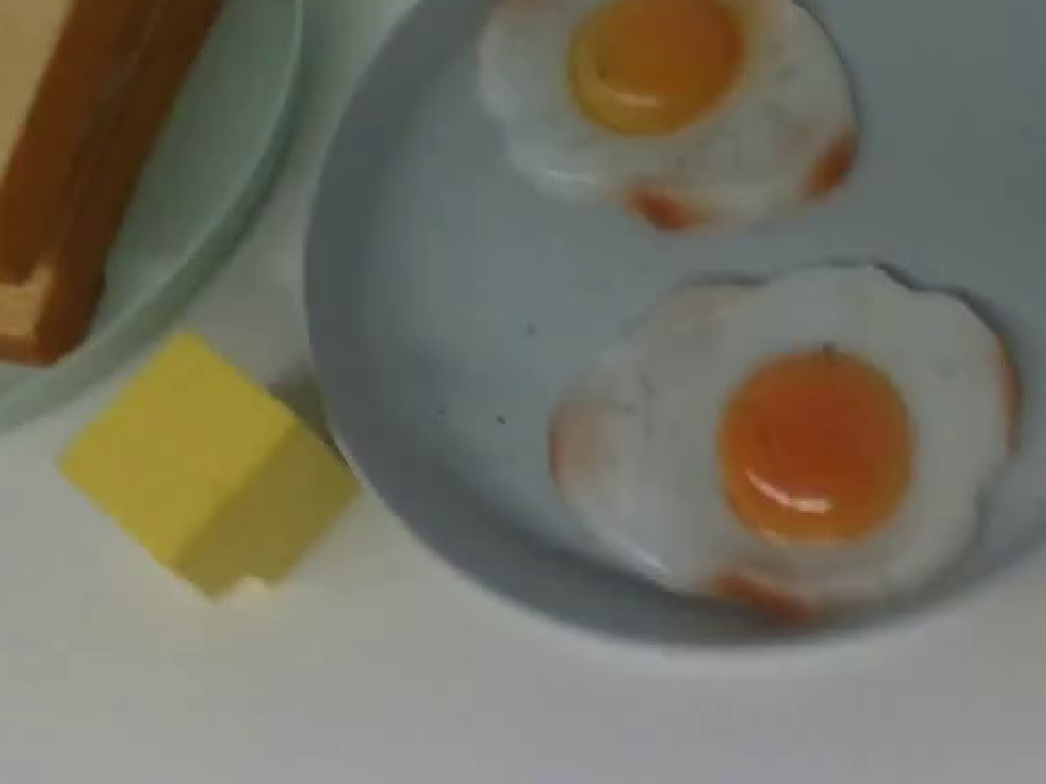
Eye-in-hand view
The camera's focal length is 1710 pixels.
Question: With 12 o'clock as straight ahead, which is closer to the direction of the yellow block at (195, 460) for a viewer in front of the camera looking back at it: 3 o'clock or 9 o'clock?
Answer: 3 o'clock.

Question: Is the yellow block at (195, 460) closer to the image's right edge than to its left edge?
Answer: No.

